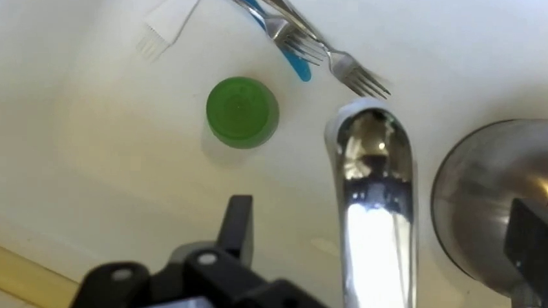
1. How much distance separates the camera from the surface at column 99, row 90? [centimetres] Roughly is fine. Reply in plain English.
The surface at column 99, row 90 is at a depth of 53 cm.
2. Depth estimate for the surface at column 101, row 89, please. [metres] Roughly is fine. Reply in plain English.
The estimated depth of the surface at column 101, row 89 from the camera is 0.53 m.
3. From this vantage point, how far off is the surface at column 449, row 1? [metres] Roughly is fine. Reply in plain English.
In this image, the depth of the surface at column 449, row 1 is roughly 0.51 m.
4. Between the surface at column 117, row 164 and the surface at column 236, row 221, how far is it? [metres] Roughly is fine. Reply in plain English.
Taking depth into account, the surface at column 236, row 221 and the surface at column 117, row 164 are 0.43 m apart.
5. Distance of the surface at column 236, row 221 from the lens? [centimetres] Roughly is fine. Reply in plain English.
The surface at column 236, row 221 is at a depth of 14 cm.
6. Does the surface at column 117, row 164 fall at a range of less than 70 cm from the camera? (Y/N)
Y
